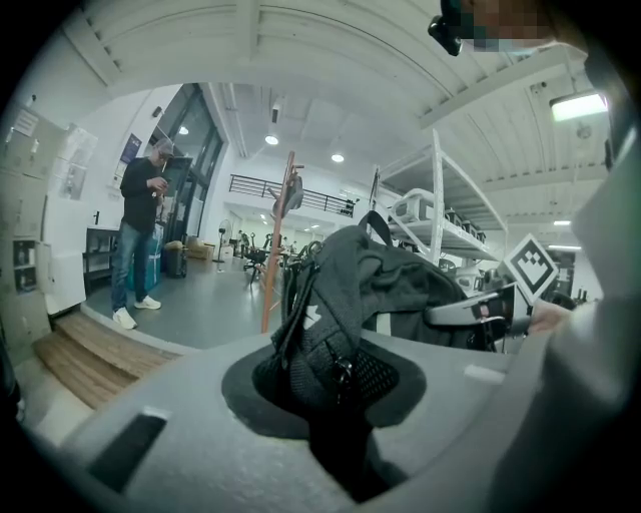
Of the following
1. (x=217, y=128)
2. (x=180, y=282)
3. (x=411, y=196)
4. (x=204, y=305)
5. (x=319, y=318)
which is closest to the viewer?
(x=319, y=318)

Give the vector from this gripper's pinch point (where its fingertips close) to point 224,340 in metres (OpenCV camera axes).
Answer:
(-0.865, 0.722, 1.013)

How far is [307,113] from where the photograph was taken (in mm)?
3808

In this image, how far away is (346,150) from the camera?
532.1 centimetres

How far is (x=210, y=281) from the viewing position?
2533 millimetres

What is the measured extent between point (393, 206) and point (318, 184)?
6.293 m

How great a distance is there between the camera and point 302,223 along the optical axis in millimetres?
6662

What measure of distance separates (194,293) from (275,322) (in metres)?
1.354

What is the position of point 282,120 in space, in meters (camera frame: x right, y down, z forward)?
(-1.278, -4.575, 4.127)

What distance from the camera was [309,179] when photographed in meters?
6.476

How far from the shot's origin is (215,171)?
4.515 meters

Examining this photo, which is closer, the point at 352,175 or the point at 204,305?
the point at 204,305

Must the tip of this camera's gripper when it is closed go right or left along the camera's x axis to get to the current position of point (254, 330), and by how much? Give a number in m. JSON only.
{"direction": "left", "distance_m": 0.696}

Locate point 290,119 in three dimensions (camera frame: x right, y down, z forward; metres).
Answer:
(-0.992, -4.554, 4.092)

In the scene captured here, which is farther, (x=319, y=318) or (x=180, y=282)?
(x=180, y=282)

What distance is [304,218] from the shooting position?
653.4 centimetres

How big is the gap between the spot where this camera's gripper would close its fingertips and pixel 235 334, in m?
1.598

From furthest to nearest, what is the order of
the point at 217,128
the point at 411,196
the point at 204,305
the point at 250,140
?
1. the point at 250,140
2. the point at 217,128
3. the point at 204,305
4. the point at 411,196

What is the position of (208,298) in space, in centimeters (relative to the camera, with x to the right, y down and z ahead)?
(-160.1, 63.5, 184.9)

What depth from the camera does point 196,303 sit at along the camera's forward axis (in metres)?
1.599

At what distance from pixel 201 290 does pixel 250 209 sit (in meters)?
5.032

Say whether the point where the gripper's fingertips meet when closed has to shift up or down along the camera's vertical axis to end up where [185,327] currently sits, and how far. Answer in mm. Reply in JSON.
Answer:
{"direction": "down", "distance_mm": 643}

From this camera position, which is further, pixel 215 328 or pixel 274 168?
pixel 274 168

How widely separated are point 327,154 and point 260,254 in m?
4.972

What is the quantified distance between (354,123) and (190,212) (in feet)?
19.729

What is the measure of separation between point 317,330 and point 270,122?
250.86 inches

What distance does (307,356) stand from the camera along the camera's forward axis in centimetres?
7.8
